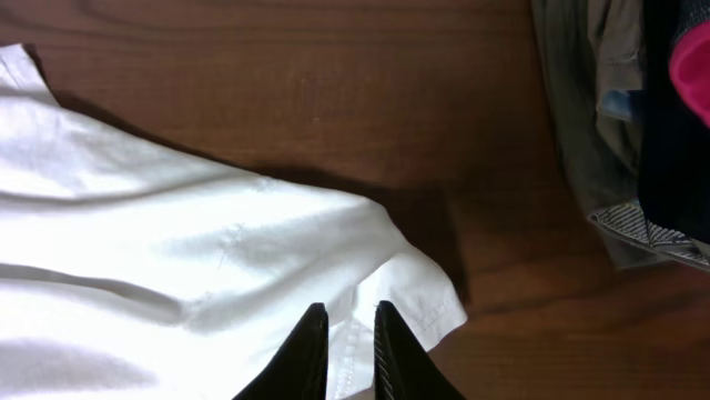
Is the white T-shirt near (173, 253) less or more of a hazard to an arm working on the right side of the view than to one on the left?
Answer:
Less
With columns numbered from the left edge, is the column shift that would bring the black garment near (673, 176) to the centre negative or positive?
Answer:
Negative
